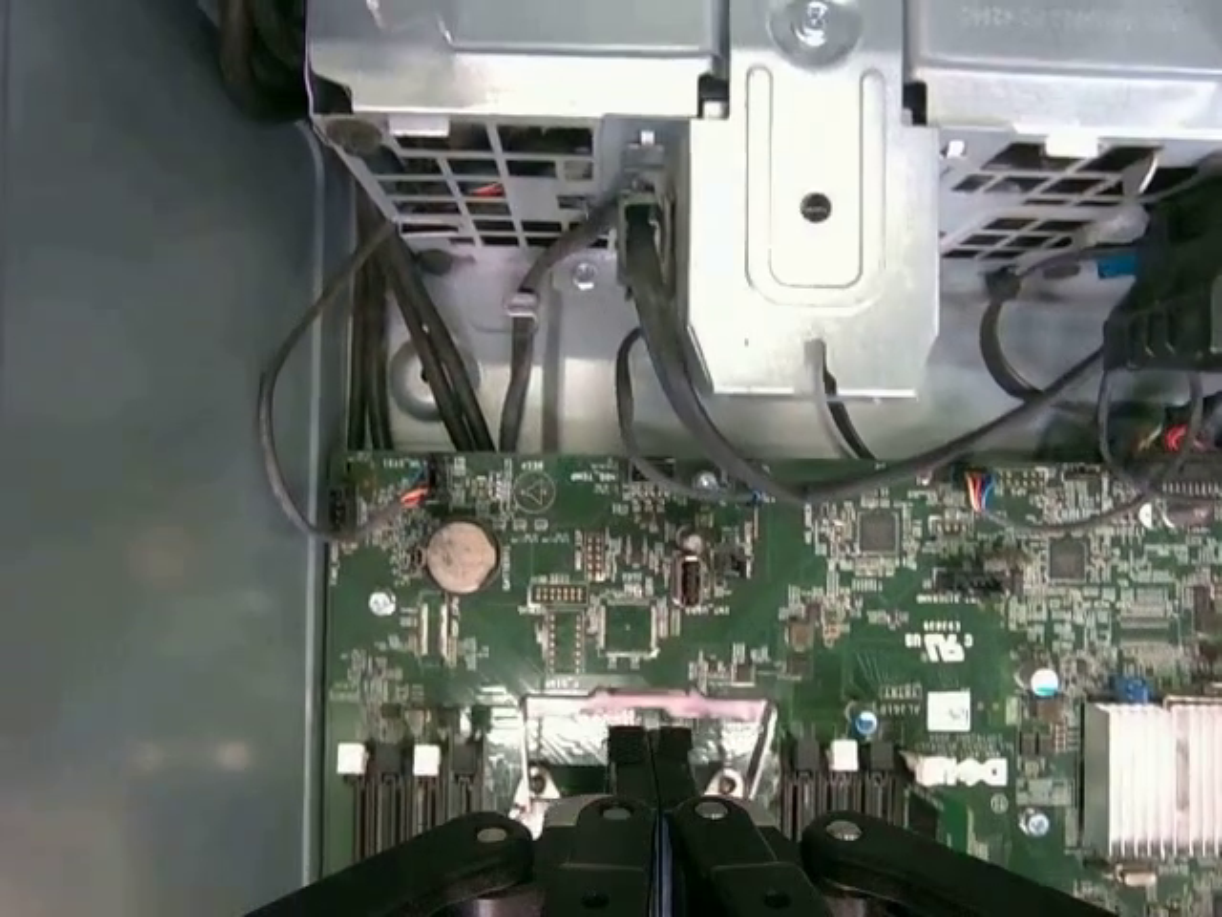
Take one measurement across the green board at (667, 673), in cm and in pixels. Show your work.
Real size ≈ 23.6 cm
Edges: (324, 655), (1113, 698)
Apparent size = √((1113 − 324)² + (698 − 655)²) = 790 px
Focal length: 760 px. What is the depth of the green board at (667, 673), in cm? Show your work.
Distance = focal length × real size ÷ apparent size = 760 × 23.6 ÷ 790 = 22.7 cm
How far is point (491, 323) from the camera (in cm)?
24.0
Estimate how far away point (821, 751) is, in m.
0.21
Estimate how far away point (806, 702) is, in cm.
22.3
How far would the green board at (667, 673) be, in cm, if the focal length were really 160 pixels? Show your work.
Distance = focal length × real size ÷ apparent size = 160 × 23.6 ÷ 790 = 4.8 cm
